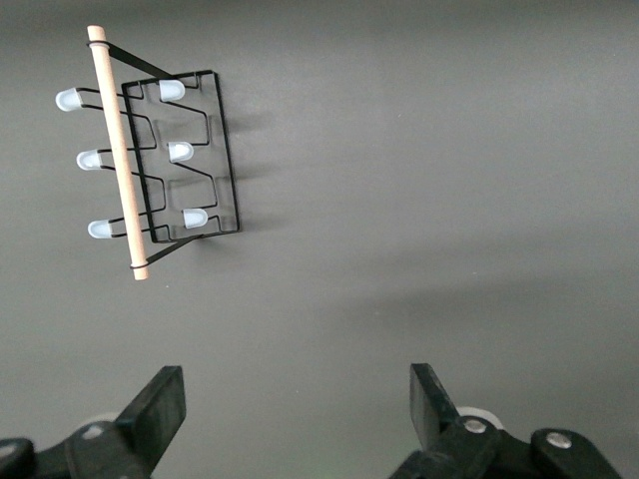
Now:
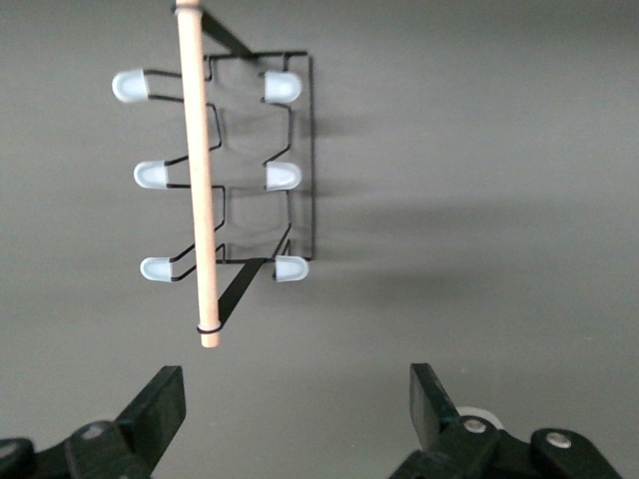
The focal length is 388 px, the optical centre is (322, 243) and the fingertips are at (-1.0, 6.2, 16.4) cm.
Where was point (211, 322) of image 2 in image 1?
[140, 261]
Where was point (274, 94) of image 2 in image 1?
[165, 95]
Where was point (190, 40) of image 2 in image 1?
[101, 63]
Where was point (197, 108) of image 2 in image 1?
[111, 108]
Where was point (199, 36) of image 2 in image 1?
[107, 60]
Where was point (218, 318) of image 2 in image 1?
[145, 258]
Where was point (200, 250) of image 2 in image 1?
[125, 207]
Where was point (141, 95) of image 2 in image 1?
[76, 105]
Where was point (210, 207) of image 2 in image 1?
[129, 176]
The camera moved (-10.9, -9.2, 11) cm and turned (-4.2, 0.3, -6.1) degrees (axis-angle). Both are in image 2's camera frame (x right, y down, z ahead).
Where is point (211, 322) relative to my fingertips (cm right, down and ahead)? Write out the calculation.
Match in image 1: (140, 261)
Lens distortion: small
Corrected for the turn = (140, 261) rotated by (4.2, -0.3, 6.1) degrees = (138, 213)
Parallax in y = 213 - 322 = -109 px
Pixels from centre = 213 - 243 = -30 px
Depth = (focal length * move down - pixels from centre * move ahead) / parallax = (388 * (-9.2) - (-30) * 11) / (-109) = (-3569.6 - (-330)) / (-109) = -3239.6 / (-109) = 29.7 cm
Right of the camera = (x - centre x) * depth / focal length = (211 - 322) * 29.7 / 388 = -8.5 cm
Down from the camera = (y - centre y) * depth / focal length = (322 - 243) * 29.7 / 388 = 6.0 cm
Offset = (right, down, depth) - fingertips = (-8.5, 6.0, 29.7) - (-1.0, 6.2, 16.4) = (-7.5, -0.2, 13.3) cm
Would the fingertips close on that exact spot? no
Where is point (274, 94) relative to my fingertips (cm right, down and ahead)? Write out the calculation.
Match in image 1: (165, 95)
Lens distortion: small
Corrected for the turn = (165, 95) rotated by (4.2, -0.3, 6.1) degrees = (176, 44)
Parallax in x = 176 - 274 = -98 px
Pixels from centre = 176 - 322 = -146 px
Depth = (focal length * move right - pixels from centre * move ahead) / parallax = (388 * (-10.9) - (-146) * 11) / (-98) = (-4229.2 - (-1606)) / (-98) = -2623.2 / (-98) = 26.8 cm
Right of the camera ≈ -3.4 cm
Down from the camera ≈ -10.4 cm
Offset = (right, down, depth) - fingertips = (-3.4, -10.4, 26.8) - (-1.0, 6.2, 16.4) = (-2.4, -16.6, 10.4) cm
Would the fingertips close on that exact spot? no
